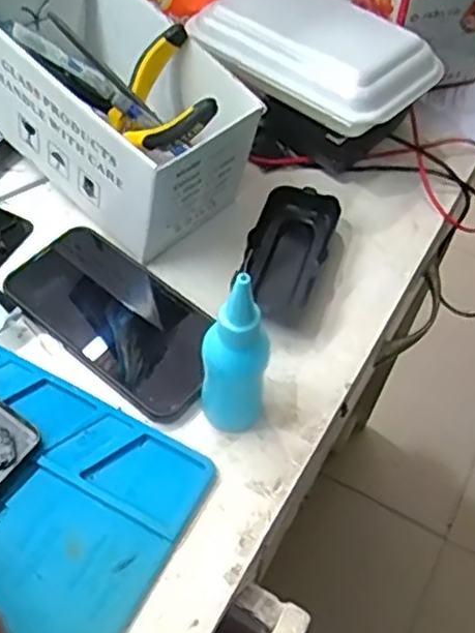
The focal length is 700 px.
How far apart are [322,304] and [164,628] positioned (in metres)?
0.222

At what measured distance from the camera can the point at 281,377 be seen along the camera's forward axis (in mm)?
434

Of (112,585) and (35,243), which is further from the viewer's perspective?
(35,243)

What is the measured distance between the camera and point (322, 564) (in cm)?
113.3

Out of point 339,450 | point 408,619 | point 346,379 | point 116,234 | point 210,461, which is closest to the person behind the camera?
point 210,461

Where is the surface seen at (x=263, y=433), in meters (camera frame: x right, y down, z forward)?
(0.015, 0.069, 0.412)

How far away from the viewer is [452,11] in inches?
21.52

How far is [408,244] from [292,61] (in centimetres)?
15.2

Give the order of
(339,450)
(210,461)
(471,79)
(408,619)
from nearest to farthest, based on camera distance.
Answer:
(210,461) < (471,79) < (408,619) < (339,450)

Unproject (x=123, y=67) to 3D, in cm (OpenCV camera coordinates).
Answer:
(-8.7, -19.1, 53.6)

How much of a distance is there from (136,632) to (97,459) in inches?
3.67

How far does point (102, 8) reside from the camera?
509 mm

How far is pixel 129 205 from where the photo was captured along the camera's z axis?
0.445 meters

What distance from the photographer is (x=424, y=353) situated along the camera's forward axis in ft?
4.416

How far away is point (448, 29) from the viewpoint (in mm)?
563

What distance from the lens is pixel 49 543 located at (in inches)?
14.44

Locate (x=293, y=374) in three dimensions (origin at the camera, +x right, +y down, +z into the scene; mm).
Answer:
(35, 36, 435)

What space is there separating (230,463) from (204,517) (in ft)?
0.114

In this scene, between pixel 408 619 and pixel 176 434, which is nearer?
pixel 176 434

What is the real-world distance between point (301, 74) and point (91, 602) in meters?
0.355

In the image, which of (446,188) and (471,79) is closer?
(446,188)

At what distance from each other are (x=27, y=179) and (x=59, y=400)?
0.185 metres

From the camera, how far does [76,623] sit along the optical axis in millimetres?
343
